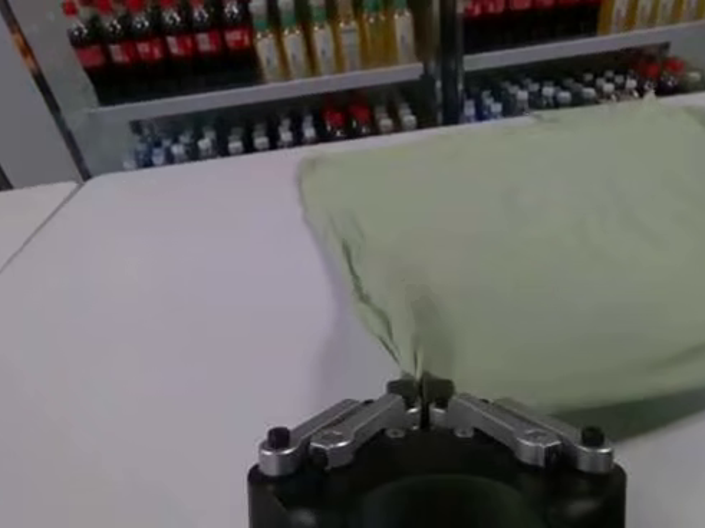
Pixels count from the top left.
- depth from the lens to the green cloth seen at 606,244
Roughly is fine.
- Looks like 40 centimetres.
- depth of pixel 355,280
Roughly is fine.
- Looks like 40 centimetres.
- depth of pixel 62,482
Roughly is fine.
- Looks like 28 centimetres.
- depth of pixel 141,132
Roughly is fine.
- Looks like 150 centimetres.
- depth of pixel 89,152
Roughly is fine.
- Looks like 128 centimetres.
